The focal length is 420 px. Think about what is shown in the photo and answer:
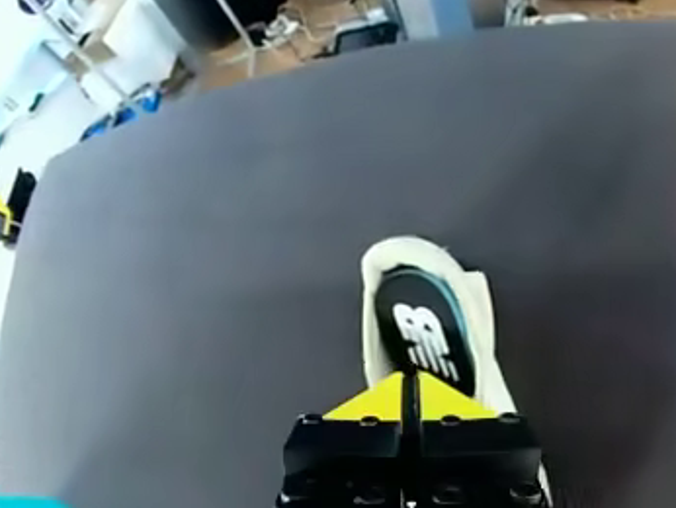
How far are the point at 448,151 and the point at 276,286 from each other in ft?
0.715

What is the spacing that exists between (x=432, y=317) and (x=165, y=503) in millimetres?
378

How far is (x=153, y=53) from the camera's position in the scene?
1707 mm

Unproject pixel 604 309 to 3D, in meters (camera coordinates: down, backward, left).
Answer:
(0.050, -0.284, -0.213)

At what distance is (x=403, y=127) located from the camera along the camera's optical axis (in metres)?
0.421

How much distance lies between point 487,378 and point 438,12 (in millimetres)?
727

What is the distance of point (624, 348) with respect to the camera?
0.266 metres

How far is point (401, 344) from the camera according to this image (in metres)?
0.272

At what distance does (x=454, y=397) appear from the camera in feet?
0.313

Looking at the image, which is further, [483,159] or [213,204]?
[213,204]

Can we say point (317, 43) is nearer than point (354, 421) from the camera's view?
No

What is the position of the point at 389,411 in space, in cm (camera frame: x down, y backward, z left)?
(3.7, -9.2, -1.1)

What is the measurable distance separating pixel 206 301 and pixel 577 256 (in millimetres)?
376

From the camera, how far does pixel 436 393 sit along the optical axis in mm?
98

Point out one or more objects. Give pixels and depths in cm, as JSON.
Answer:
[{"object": "shoe", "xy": [421, 313], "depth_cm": 25.8}]

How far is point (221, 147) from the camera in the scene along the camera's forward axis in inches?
20.54

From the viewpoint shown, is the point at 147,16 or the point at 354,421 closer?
the point at 354,421

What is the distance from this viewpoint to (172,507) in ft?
1.220
